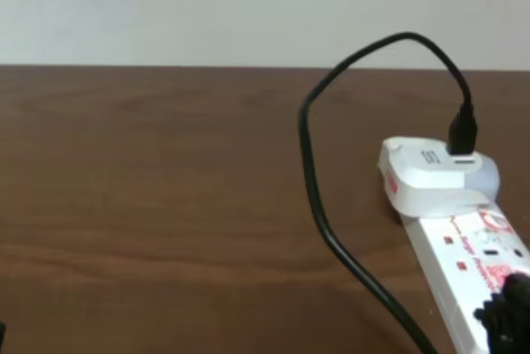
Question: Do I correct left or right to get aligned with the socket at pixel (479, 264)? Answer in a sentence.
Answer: The lateral correction needed for the socket at pixel (479, 264) is to the right.

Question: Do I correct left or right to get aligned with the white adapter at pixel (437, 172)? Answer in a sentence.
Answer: The lateral correction needed for the white adapter at pixel (437, 172) is to the right.

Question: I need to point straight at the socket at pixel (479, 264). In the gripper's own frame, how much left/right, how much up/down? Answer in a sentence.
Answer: To center the socket at pixel (479, 264) on the tool axis, the gripper moves 0.151 meters to the right and 0.120 meters down.

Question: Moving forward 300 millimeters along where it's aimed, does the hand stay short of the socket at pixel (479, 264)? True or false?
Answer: False

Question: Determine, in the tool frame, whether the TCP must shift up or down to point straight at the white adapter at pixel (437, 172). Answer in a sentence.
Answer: To aim directly at the white adapter at pixel (437, 172), the end effector must shift, in its own frame, down.

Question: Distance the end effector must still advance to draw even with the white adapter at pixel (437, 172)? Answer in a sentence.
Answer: The approach-axis offset between the TCP and the white adapter at pixel (437, 172) is 0.223 meters.

